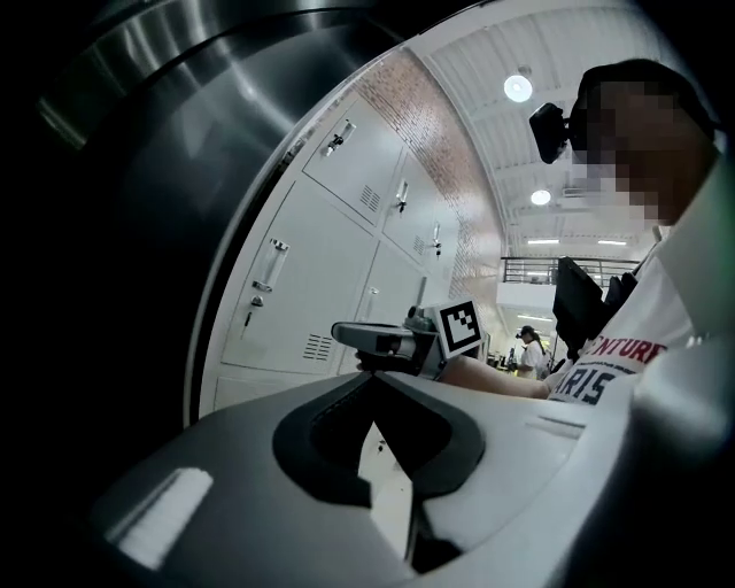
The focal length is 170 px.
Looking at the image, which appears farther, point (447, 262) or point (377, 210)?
point (447, 262)

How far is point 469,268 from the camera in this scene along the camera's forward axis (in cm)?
238.5

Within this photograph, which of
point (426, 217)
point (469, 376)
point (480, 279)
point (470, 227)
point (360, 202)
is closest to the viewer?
point (469, 376)

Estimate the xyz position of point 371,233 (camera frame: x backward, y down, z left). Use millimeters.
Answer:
(-508, -176, -10)

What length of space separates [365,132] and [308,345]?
680 mm

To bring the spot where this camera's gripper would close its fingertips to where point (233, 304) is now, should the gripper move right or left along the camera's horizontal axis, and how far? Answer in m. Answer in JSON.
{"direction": "left", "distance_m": 0.267}

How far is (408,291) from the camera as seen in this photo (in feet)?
2.140

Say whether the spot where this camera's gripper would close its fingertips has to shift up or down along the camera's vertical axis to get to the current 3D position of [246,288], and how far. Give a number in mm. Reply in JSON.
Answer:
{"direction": "up", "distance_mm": 59}

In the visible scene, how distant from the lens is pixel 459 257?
2.116m

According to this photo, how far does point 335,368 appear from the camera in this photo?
0.454m

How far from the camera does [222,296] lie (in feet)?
0.889

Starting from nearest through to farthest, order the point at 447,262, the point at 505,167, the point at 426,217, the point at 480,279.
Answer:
the point at 426,217
the point at 447,262
the point at 480,279
the point at 505,167

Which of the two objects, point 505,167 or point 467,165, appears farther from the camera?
point 505,167

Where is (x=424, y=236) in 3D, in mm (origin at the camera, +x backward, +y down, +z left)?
(-710, -242, -243)

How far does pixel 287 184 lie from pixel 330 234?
155 mm

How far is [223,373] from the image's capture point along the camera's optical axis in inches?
10.66

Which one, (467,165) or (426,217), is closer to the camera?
(426,217)

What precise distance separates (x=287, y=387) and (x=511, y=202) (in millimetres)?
6757

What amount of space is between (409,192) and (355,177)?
27.2 centimetres

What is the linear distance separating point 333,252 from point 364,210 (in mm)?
169

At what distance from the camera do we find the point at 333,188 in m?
0.410

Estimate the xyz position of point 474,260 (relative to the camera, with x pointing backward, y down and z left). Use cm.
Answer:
(-257.8, -52.7, -176.5)

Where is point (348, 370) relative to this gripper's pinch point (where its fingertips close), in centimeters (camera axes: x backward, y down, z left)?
(-37.5, 17.9, 6.6)

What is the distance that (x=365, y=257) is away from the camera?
1.637 feet

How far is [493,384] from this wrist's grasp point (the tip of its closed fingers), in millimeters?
205

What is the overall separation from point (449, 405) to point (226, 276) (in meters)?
0.383

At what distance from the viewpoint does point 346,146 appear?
1.373 ft
